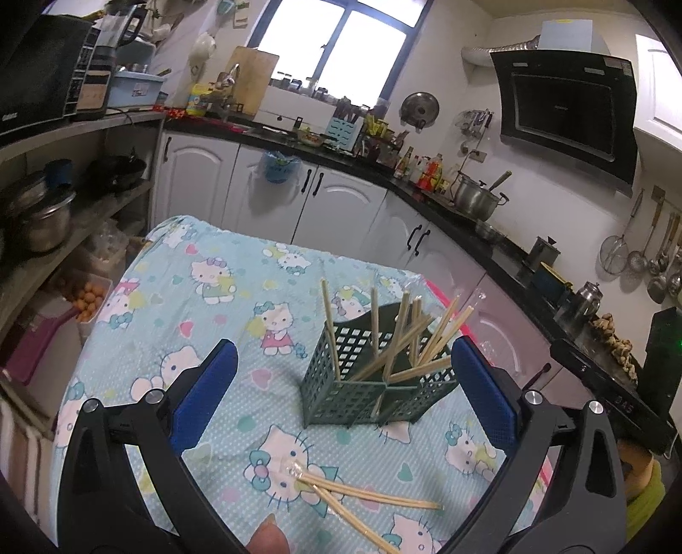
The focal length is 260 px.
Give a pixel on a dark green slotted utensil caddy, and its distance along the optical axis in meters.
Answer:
(375, 384), 0.252 meters

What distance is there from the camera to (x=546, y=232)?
39.14 inches

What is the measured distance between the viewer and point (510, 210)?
122.2 cm

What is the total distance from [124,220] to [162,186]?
27.5 centimetres

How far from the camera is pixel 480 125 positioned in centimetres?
143.7

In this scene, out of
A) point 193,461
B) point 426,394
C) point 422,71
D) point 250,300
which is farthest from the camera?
point 422,71

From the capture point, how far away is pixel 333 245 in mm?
1525

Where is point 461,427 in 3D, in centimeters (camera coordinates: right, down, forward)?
(20.4, 26.1, 35.1)

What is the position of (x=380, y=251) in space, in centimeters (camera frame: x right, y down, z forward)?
(21.1, -10.6, 137.0)

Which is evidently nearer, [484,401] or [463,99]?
[484,401]

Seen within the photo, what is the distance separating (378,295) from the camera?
1.998 feet

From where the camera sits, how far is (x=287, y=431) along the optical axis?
267mm

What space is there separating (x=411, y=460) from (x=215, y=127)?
1378 millimetres

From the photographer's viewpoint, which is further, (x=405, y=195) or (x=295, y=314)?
(x=405, y=195)

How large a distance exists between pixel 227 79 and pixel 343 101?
85.1cm

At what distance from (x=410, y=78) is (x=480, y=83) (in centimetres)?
57.6

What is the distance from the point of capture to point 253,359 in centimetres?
33.8

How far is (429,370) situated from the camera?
26.7 cm
